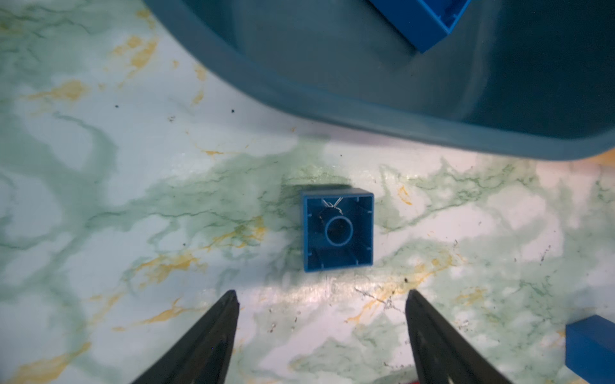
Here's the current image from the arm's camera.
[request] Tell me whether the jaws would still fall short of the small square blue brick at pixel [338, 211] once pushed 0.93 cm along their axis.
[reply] Yes
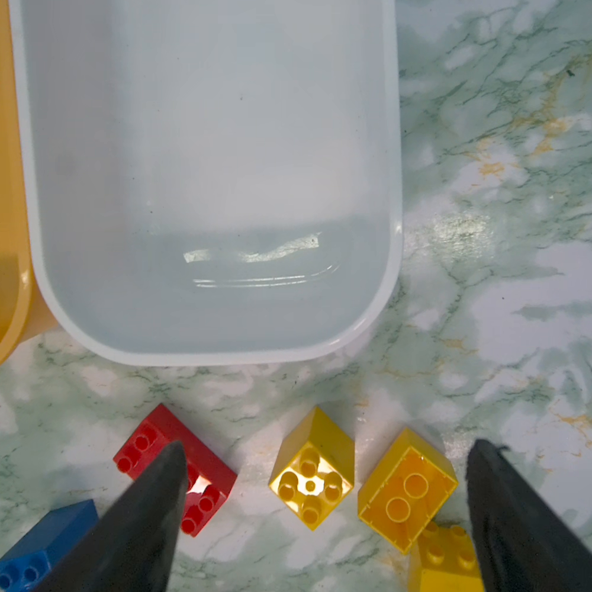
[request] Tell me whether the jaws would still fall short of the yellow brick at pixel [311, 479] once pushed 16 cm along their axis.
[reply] No
